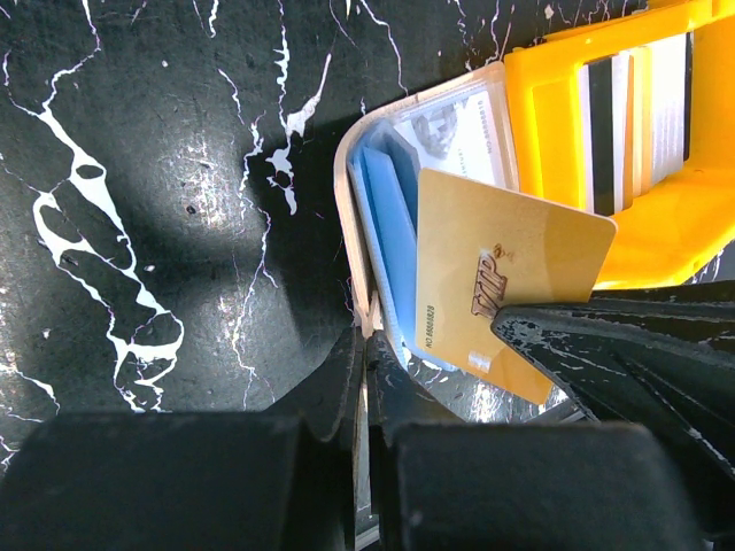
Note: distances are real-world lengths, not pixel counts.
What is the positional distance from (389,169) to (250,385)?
11.7cm

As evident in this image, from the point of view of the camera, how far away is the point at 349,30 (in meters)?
0.178

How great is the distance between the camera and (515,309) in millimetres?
135

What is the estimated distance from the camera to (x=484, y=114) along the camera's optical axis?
206mm

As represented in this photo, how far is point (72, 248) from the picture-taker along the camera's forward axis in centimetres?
14.9

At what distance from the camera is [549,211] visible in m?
0.115

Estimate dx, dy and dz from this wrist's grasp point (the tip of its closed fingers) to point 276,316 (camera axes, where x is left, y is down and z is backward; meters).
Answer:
(0.038, -0.003, -0.046)

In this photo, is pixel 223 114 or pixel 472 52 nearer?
pixel 223 114

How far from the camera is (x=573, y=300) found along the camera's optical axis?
0.417ft

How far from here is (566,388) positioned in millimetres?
137

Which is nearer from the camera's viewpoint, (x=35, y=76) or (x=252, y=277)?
(x=35, y=76)

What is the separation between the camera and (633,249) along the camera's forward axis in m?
0.234

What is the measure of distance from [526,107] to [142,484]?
20.5 cm

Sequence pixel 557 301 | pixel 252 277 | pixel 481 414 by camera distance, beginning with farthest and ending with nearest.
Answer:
pixel 481 414 → pixel 252 277 → pixel 557 301

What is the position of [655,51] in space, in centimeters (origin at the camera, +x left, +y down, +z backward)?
(-15.4, -12.3, -23.9)

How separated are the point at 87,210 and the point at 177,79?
0.054 meters

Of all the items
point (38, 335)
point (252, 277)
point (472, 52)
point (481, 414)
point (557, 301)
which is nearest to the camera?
point (557, 301)

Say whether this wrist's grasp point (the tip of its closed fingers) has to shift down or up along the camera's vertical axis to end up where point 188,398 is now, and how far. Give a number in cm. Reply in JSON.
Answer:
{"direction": "down", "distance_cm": 3.0}

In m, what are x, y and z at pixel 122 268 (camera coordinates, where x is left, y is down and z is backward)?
(0.088, -0.004, -0.158)

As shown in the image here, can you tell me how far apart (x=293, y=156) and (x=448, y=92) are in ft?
0.251

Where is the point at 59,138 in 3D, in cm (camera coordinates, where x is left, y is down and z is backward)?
(9.7, -4.4, -13.9)

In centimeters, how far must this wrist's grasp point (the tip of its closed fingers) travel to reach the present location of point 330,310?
6.1

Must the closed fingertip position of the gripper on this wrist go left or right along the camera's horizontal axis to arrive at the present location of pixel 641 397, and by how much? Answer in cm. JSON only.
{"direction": "right", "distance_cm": 7.7}

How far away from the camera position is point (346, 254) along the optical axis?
0.671ft

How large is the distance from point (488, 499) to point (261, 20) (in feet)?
0.577

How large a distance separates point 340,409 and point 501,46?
20.8cm

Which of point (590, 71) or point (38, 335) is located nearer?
point (38, 335)
